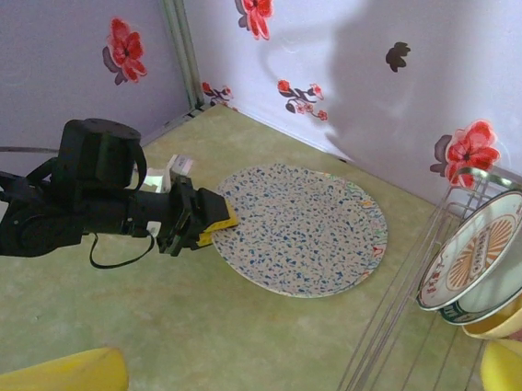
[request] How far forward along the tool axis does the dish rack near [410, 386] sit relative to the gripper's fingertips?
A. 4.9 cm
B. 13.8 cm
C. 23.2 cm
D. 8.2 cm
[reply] C
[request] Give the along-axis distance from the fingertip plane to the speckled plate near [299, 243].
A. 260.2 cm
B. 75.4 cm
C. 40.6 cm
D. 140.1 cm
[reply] C
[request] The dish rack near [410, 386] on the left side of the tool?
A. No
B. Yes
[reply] A
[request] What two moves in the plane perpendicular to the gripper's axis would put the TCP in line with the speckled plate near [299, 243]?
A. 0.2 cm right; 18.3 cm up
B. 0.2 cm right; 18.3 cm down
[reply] B
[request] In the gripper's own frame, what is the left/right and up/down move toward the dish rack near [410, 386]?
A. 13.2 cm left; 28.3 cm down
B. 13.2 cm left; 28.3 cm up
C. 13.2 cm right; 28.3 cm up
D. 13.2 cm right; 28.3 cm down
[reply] D
